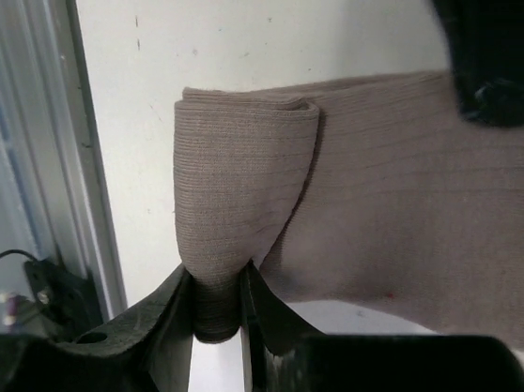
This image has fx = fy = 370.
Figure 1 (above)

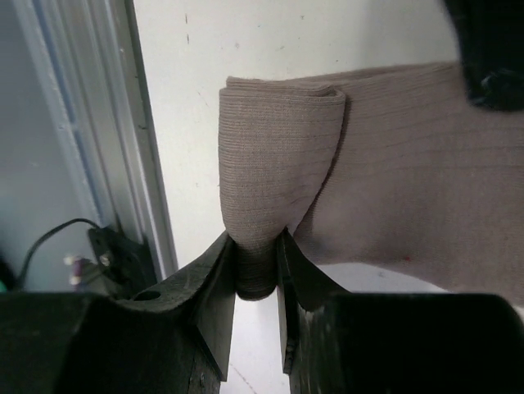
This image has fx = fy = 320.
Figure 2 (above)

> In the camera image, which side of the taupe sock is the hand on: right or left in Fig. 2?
left
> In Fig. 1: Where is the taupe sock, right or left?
right
